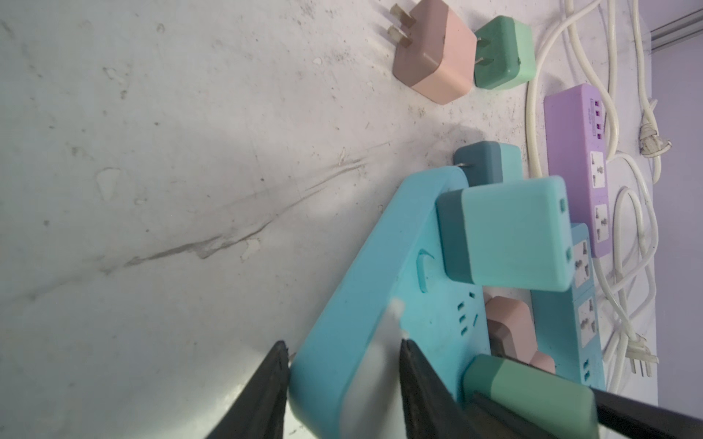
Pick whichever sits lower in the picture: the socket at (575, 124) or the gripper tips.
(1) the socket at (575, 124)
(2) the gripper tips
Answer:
2
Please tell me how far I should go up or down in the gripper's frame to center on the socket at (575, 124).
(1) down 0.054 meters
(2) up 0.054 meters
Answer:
2
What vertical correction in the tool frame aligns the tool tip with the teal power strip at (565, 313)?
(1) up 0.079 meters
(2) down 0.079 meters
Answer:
2
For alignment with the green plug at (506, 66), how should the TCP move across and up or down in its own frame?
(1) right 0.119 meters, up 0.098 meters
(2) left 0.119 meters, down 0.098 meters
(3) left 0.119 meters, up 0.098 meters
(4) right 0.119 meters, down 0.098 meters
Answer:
1
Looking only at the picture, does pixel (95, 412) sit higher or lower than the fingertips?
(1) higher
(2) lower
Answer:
2
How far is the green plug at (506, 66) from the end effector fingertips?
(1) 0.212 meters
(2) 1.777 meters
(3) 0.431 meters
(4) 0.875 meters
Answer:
1
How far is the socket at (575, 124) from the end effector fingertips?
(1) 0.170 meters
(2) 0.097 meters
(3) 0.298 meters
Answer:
3
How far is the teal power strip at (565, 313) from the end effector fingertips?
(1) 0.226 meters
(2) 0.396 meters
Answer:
1
